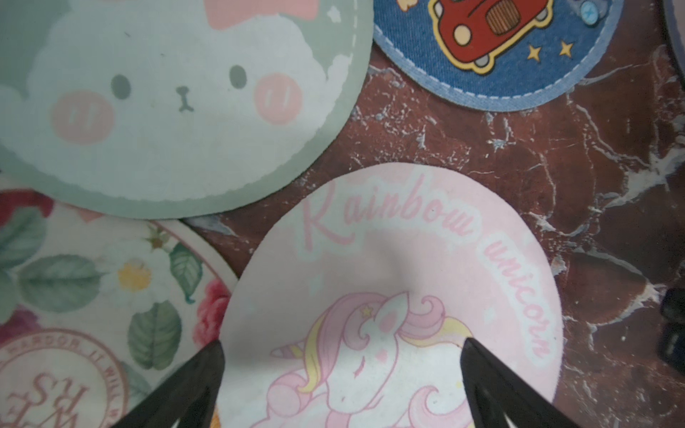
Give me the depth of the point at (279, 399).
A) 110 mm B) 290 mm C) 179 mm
A

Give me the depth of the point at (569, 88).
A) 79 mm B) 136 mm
B

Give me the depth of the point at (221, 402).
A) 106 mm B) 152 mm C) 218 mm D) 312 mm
A

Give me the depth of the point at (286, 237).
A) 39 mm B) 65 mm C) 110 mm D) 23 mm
C

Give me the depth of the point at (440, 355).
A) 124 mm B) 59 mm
A

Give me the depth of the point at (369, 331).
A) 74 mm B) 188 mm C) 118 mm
C

